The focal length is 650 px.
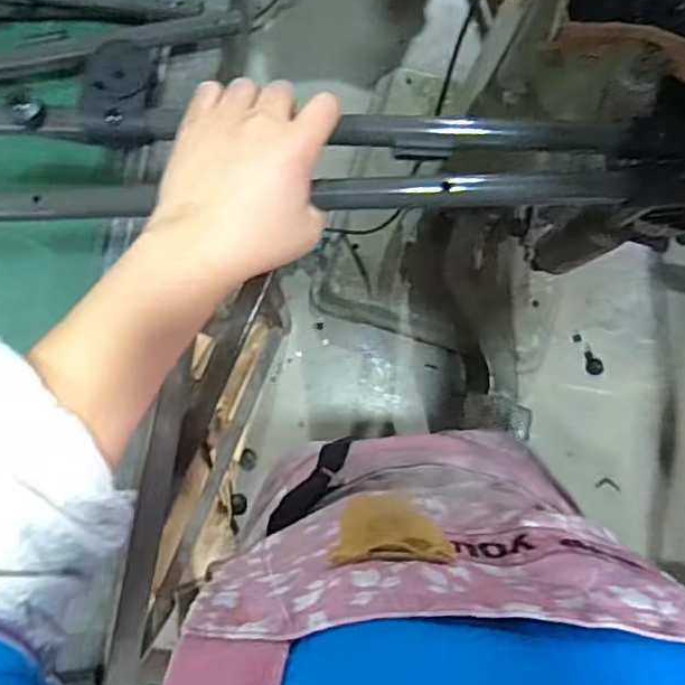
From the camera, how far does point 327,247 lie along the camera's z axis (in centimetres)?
132.5

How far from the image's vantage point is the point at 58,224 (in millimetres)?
529

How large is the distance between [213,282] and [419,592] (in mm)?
171

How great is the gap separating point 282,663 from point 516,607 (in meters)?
0.077

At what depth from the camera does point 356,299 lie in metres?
1.302

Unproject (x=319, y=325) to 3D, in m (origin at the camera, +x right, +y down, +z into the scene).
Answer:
(-0.049, -0.040, 1.372)

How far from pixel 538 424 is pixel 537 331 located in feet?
0.625

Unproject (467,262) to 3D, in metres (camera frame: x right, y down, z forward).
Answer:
(0.239, -0.156, 1.252)

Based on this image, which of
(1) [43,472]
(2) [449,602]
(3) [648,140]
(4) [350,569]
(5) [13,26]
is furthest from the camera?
(5) [13,26]

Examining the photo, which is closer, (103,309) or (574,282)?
(103,309)

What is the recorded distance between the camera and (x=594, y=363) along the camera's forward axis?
140.8cm

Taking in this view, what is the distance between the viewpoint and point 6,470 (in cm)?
28.3

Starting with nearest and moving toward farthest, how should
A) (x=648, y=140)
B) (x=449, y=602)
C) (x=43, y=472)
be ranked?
(x=449, y=602) < (x=43, y=472) < (x=648, y=140)

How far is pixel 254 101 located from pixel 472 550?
0.252m

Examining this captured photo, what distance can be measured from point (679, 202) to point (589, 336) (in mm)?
1058

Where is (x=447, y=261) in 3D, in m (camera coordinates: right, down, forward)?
(0.203, -0.161, 1.266)

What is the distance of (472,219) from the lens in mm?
1220

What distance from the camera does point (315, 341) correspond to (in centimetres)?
137.3

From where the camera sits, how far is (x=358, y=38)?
1.486m

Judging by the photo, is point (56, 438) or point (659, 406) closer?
point (56, 438)

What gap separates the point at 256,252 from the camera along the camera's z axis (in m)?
0.336

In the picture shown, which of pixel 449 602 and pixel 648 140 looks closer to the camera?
pixel 449 602

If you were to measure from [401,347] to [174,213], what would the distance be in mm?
1092
